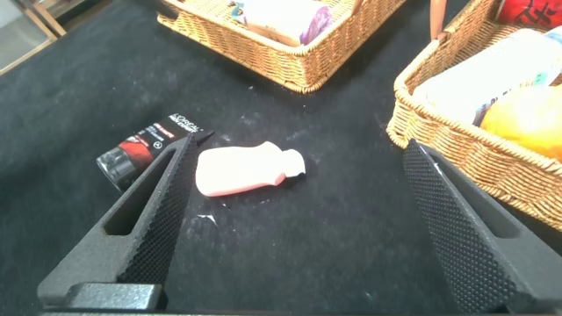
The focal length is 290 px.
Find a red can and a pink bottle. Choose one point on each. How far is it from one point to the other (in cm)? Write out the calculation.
Red can: at (533, 14), depth ~ 32.6 cm
Pink bottle: at (237, 169), depth ~ 30.2 cm
Offset in the image plane ~ 38.1 cm
Depth offset = 32.6 - 30.2 = 2.4 cm
Straight-line distance = sqrt(offset in the image plane**2 + depth offset**2) = sqrt(38.1**2 + 2.4**2) = 38.2 cm
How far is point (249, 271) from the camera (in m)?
0.271
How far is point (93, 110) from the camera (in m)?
0.452
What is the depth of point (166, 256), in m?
0.095
